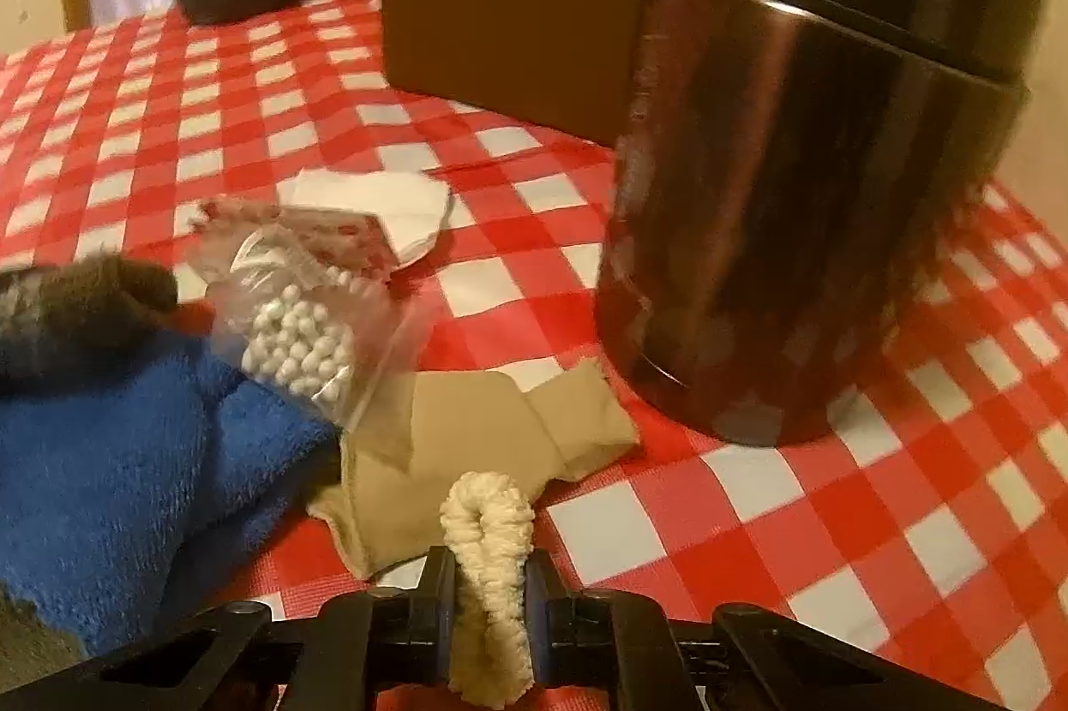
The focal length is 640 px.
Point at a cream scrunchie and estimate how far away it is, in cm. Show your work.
Position in the image: (491, 574)
Edge pixels: (487, 472), (487, 707)
Span in pixels = 707 − 472 = 235 px
Physical span ≈ 5.3 cm
Depth = focal length × physical span / span in pixels = 640 × 5.3 / 235 = 14.4 cm
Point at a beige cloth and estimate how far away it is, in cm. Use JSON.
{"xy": [491, 420], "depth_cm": 19.0}
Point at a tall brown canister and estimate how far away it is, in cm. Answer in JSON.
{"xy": [815, 163], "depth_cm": 12.6}
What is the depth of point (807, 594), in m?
0.170
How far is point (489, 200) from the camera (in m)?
0.284
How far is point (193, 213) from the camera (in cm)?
28.3
